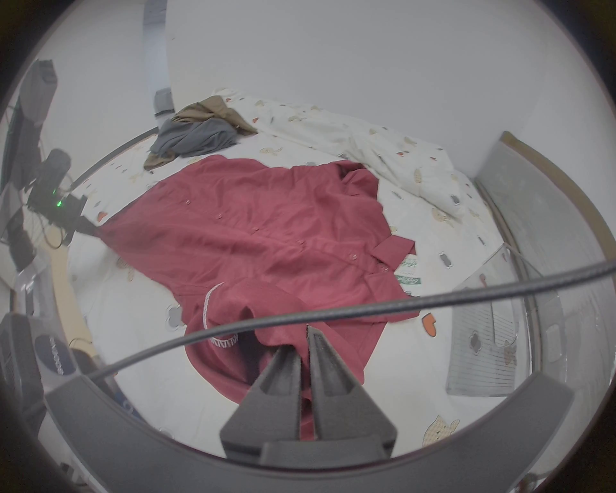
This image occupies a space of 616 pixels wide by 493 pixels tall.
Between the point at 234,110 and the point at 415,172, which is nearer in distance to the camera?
the point at 415,172

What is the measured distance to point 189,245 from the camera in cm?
26.1

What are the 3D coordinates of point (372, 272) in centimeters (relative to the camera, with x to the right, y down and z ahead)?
(10.8, 4.1, 26.3)

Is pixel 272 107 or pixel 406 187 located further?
pixel 272 107

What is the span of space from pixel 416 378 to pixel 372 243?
239mm

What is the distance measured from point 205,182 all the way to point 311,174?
0.913ft

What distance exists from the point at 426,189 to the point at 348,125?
551 millimetres

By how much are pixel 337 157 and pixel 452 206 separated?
429 millimetres

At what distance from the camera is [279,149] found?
56.1 centimetres

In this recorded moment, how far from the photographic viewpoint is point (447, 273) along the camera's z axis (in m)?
0.302

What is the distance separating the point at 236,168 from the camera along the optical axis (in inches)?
16.34

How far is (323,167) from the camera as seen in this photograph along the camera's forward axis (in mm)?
408

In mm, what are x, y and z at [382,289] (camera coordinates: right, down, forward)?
(118, 66, 244)

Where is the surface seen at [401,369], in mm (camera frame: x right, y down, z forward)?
(137, 178, 187)

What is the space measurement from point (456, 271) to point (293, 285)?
14.90 inches

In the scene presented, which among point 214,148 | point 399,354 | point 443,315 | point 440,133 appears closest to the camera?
point 399,354

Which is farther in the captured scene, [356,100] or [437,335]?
[356,100]

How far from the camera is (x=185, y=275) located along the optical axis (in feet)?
0.760

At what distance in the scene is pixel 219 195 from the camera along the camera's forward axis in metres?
0.353

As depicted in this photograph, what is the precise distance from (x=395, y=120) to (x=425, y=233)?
837mm

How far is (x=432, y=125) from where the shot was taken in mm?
681

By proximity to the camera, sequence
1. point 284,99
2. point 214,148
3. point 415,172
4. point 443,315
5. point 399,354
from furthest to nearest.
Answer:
point 284,99, point 214,148, point 415,172, point 443,315, point 399,354

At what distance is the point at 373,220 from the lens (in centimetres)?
30.5
